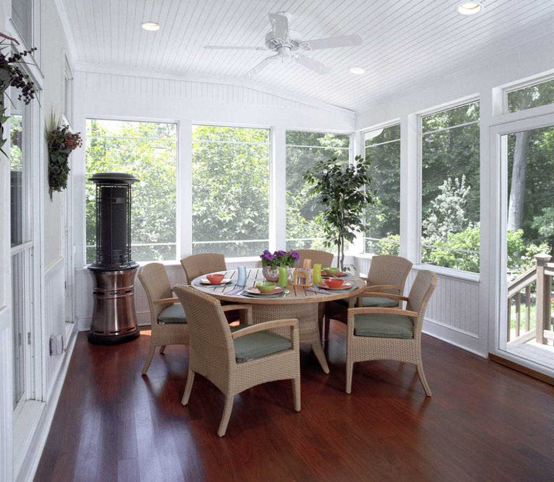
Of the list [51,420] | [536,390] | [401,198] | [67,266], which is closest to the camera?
[51,420]

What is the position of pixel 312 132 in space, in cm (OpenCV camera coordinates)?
(50, -152, 607)

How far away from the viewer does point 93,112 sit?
4.96 meters

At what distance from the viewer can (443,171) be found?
477 centimetres

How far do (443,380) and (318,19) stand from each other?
319cm

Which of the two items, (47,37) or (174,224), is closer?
(47,37)

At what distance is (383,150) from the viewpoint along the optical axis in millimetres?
5762

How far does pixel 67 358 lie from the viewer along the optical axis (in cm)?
388

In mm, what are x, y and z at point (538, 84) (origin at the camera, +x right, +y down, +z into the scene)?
(2220, -1331, 3666)

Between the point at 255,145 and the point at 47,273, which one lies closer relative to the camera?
the point at 47,273

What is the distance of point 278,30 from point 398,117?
8.10 ft

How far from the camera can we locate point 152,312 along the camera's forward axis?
137 inches

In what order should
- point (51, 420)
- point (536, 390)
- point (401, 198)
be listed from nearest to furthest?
point (51, 420)
point (536, 390)
point (401, 198)

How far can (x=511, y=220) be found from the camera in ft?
12.7

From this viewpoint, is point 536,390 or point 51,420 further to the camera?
point 536,390

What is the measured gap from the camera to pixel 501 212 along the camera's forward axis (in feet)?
13.0

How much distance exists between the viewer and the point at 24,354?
262 cm

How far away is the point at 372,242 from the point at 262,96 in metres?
2.49

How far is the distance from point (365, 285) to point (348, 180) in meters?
1.87

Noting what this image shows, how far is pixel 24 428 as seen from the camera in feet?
7.66

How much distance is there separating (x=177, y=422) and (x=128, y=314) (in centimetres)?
201

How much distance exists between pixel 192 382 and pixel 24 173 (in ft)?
5.61

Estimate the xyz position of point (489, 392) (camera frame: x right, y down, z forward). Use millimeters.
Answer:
(1610, 1148, 3275)
